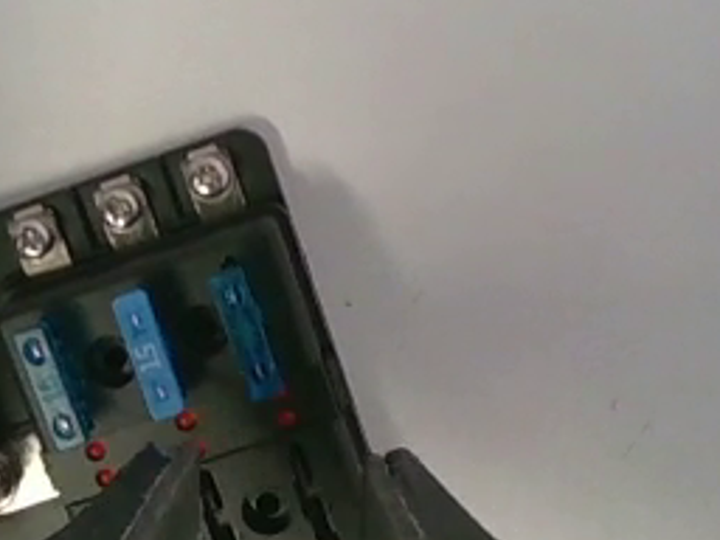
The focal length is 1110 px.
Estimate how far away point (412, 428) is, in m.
0.19
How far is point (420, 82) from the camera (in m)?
0.18
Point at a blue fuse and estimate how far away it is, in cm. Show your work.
Pixel: (150, 355)
Edges: (128, 292), (170, 418)
Apparent span = √((170 − 128)² + (418 − 292)²) = 133 px
Real span ≈ 2.0 cm
Depth = focal length × real span / apparent span = 1110 × 2.0 / 133 = 16.7 cm
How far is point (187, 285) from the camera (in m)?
0.17
